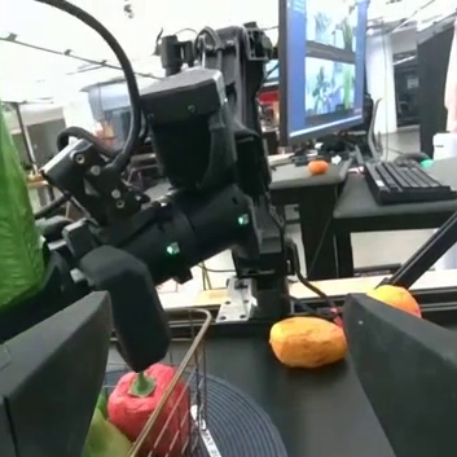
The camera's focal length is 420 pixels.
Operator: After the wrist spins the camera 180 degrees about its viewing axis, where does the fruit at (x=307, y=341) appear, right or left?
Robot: left
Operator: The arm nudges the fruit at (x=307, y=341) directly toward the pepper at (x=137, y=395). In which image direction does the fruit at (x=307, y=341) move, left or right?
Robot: left
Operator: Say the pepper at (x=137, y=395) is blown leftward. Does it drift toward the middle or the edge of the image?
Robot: the edge
